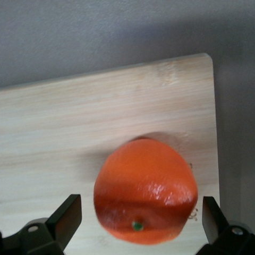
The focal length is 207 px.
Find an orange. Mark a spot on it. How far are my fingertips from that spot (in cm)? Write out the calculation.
Where the fingertips would meet: at (142, 207), depth ≈ 16.4 cm
Orange: at (145, 191), depth ≈ 12.3 cm
Ahead = object depth − fingertip depth = 12.3 − 16.4 = -4.1 cm
Right of the fingertips ≈ 0.5 cm
Down from the fingertips ≈ -2.5 cm
Total distance = √(ahead² + right² + down²) = √((-4.1)² + 0.5² + (-2.5)²) = 4.8 cm
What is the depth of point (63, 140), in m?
0.17
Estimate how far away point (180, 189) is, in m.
0.13
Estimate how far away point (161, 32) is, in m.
0.14
